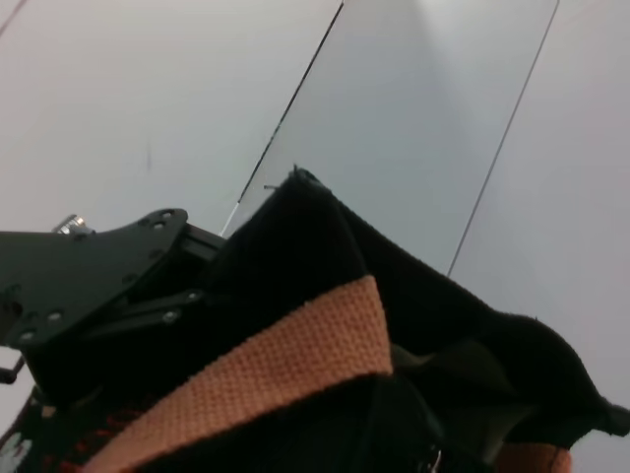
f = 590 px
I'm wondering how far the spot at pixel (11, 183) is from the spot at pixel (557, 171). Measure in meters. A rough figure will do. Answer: about 0.67 m
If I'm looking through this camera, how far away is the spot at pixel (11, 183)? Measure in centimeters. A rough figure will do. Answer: about 77 cm
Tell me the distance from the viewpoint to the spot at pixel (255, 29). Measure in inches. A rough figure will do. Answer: about 39 in
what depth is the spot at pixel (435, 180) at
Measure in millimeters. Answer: about 791 mm
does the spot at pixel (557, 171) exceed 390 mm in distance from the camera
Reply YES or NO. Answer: YES
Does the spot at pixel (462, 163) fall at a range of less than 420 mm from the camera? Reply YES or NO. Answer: NO
